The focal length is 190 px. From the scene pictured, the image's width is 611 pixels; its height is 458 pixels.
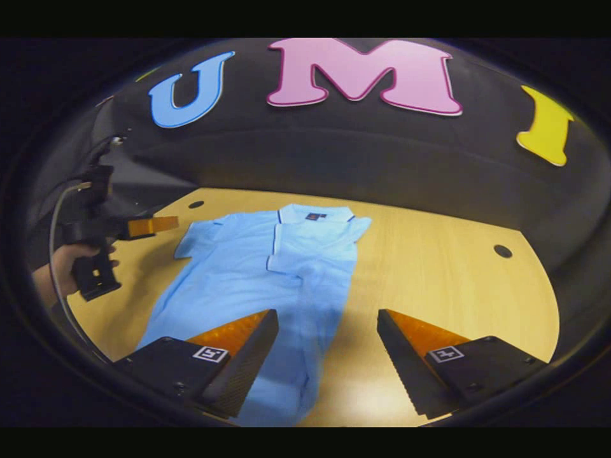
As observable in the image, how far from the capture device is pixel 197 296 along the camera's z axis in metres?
0.283

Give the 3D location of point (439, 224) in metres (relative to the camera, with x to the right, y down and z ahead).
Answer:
(0.359, -0.021, 0.427)

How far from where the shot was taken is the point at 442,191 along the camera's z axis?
14.92 inches

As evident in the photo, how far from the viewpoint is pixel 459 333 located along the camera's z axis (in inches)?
6.95

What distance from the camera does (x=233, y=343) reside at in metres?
0.085

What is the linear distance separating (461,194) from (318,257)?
1.320 ft

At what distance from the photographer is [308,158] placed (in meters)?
0.459

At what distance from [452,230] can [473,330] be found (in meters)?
0.323

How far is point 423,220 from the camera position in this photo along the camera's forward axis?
0.446 metres

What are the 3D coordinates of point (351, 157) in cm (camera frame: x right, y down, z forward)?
(10.2, -19.4, 41.6)

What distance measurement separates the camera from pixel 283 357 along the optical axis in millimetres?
193

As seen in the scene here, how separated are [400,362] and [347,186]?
48.0cm

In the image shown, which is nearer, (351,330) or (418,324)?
(418,324)

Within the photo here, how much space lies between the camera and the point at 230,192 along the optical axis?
0.659m

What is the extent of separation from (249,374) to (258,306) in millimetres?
213

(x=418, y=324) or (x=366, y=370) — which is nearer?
(x=418, y=324)

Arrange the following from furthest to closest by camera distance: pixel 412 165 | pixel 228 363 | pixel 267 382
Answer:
pixel 412 165 → pixel 267 382 → pixel 228 363

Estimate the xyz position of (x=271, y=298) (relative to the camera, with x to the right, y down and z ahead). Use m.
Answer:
(-0.057, 0.122, 0.285)

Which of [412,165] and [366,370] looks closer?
[366,370]

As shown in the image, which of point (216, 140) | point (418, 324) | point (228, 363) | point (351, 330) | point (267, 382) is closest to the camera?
point (228, 363)

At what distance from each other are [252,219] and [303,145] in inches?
9.73

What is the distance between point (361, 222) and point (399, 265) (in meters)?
0.150

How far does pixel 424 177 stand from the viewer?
0.374 metres
